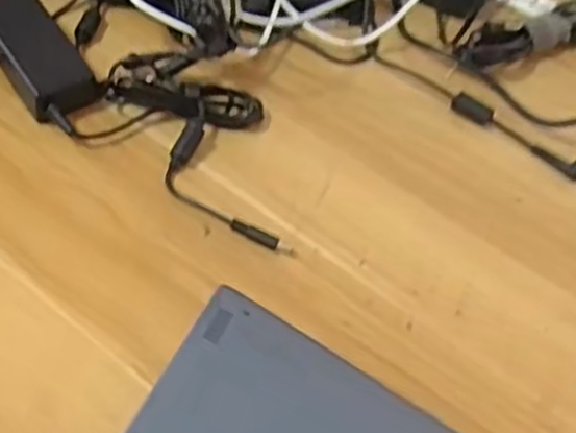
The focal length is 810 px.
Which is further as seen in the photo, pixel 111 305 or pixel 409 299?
pixel 409 299

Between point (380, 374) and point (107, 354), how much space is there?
0.149 meters

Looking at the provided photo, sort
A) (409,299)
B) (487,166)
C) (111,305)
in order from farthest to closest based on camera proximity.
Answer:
(487,166), (409,299), (111,305)

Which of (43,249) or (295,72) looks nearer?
(43,249)

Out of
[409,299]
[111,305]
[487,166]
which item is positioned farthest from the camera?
[487,166]

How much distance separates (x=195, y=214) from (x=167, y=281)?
5.5cm

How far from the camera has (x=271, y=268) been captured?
0.493 m

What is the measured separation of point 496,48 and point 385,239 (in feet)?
0.622

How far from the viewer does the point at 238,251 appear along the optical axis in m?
0.497

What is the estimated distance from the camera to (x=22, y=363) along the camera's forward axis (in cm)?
42.3

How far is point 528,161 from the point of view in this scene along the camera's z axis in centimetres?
58.6

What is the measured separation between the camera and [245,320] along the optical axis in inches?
15.60

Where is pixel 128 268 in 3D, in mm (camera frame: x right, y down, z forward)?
(-96, 31, 476)

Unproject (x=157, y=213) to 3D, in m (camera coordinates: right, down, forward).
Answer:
(-0.083, -0.002, 0.506)

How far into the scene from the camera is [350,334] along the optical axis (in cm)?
47.7

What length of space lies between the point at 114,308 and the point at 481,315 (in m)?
0.212

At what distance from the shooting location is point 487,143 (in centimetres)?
58.8

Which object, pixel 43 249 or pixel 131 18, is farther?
pixel 131 18

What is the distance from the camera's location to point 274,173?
54.1cm

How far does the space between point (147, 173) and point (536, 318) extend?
0.807 ft

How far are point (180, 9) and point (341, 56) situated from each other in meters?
0.123

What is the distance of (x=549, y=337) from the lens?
50.2cm

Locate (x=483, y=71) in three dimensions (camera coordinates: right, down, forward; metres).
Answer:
(0.134, -0.104, 0.629)
